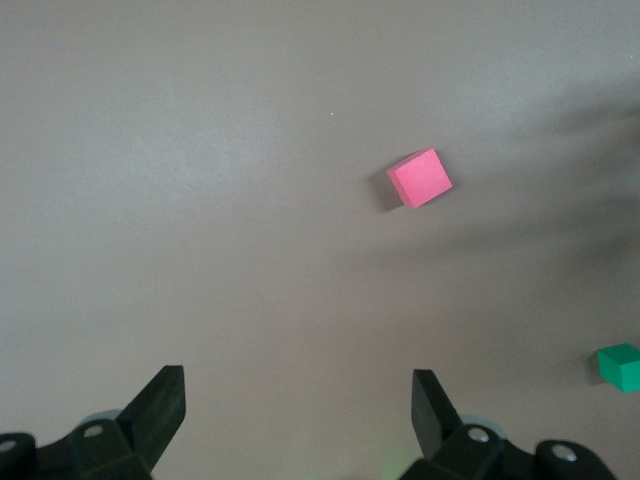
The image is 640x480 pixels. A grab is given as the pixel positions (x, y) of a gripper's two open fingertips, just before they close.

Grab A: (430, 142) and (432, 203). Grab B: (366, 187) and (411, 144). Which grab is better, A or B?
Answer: A

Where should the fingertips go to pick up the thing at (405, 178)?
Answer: [[393, 197], [442, 160]]

